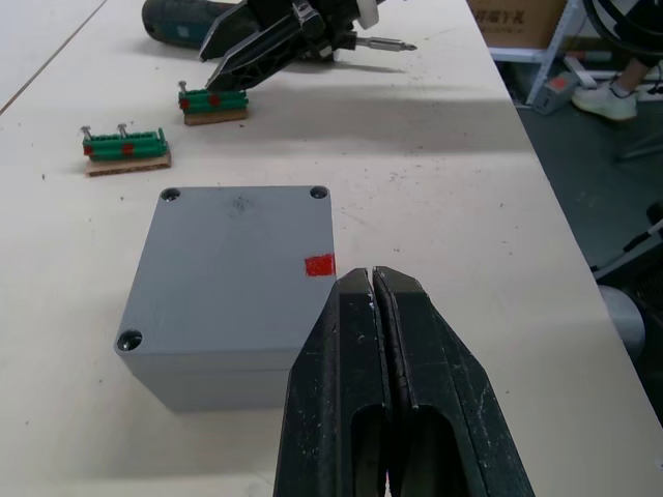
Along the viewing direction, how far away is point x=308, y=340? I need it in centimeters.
7.2 cm

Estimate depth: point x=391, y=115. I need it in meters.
0.313 m

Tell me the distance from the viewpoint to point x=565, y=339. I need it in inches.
7.8 in

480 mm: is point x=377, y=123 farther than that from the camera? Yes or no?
No

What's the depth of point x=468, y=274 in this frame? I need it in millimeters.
218 mm

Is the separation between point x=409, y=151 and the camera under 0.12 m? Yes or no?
No

